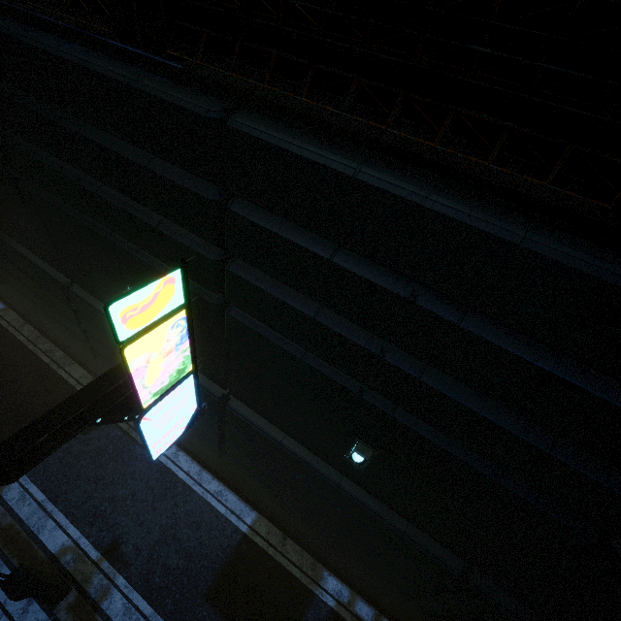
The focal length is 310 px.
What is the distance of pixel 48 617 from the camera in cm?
837

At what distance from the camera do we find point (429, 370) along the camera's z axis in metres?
3.78

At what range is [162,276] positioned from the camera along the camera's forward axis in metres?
4.42

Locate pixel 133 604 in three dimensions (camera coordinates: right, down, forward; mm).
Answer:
(-5030, 8338, 8820)

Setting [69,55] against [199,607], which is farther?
[199,607]

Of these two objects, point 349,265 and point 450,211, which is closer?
point 450,211

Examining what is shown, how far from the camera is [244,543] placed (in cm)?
1026

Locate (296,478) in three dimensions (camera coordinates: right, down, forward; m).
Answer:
(-0.34, 4.02, 7.41)

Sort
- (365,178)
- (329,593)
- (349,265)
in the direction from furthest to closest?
(329,593) → (349,265) → (365,178)

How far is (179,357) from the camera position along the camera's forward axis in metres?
5.82

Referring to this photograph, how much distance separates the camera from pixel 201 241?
4.81 meters

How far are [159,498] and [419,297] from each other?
1183 cm

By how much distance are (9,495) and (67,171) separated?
11.0 meters

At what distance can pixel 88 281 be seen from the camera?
832 centimetres

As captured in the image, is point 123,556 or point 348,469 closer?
point 348,469

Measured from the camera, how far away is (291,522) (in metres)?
10.1

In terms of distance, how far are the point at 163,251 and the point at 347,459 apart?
5136 millimetres

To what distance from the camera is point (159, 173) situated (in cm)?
428

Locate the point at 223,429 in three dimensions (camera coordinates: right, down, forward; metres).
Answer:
(-2.47, 3.38, 8.82)

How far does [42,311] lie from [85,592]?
933 cm

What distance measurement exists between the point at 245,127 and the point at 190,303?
300 cm

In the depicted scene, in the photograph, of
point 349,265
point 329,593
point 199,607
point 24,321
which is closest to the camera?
point 349,265

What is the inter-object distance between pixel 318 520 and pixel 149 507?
6234mm
